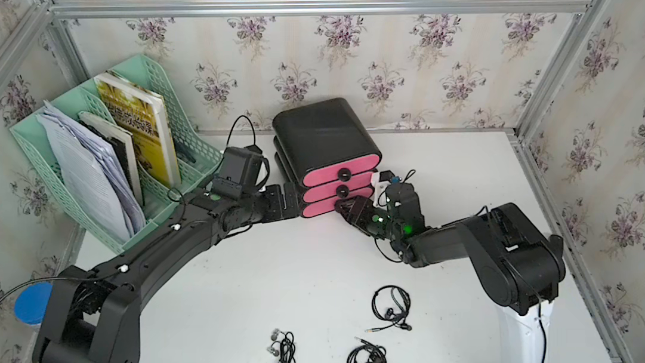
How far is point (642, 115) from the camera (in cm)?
86.1
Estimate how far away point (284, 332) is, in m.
0.868
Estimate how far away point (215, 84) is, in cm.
115.7
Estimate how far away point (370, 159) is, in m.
0.955
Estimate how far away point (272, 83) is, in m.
1.158
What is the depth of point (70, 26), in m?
1.009
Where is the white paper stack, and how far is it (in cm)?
(83, 160), 85.1 cm
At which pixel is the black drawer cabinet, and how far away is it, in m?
(309, 135), 0.998 m
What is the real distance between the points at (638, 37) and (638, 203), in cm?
33.1
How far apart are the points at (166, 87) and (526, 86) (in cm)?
93.4
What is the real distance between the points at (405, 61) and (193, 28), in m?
0.530
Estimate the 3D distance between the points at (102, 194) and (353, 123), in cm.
55.8
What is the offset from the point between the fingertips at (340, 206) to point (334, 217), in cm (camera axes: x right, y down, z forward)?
-1.3, 2.7, 1.2
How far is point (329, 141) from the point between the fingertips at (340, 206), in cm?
15.8
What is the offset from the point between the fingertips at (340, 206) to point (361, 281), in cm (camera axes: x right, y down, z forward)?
3.7, 15.6, -8.9
